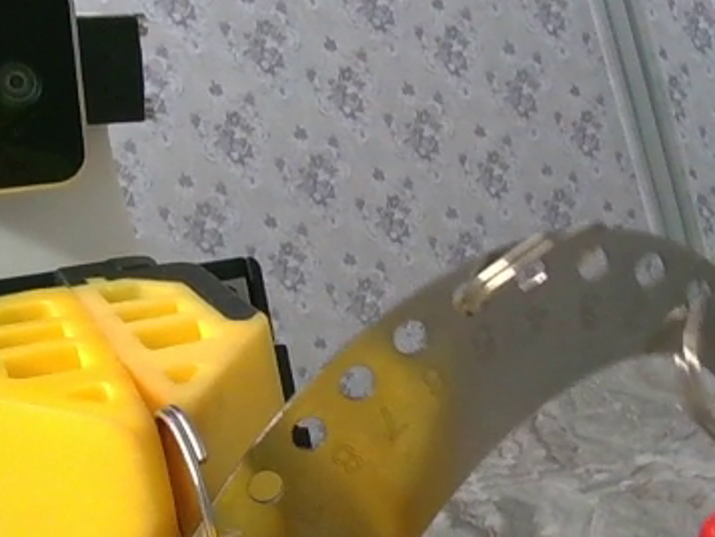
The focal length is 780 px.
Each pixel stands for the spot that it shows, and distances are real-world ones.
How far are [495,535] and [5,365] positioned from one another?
569 millimetres

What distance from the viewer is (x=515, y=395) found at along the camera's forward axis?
98 mm

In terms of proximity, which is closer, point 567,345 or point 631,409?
point 567,345

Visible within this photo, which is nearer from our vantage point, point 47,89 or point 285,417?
point 285,417

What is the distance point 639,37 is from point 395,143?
0.279 m

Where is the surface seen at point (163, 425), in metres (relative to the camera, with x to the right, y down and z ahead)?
(-0.023, 0.019, 0.093)

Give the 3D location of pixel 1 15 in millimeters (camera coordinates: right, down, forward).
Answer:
(-68, -48, 150)

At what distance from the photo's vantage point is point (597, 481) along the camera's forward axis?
2.082 feet

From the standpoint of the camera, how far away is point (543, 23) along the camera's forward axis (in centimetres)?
80.6

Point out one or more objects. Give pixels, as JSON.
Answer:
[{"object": "curved grey metal band", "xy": [549, 303]}]

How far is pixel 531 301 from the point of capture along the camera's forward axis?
95 millimetres

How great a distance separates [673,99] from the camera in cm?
81.9

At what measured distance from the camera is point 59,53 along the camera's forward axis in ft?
0.515

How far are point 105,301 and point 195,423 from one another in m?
0.047

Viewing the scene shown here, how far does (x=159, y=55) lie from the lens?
69.7 cm

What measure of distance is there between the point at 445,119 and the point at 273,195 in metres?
0.190

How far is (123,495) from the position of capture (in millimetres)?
92

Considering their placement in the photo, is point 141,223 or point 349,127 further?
point 349,127
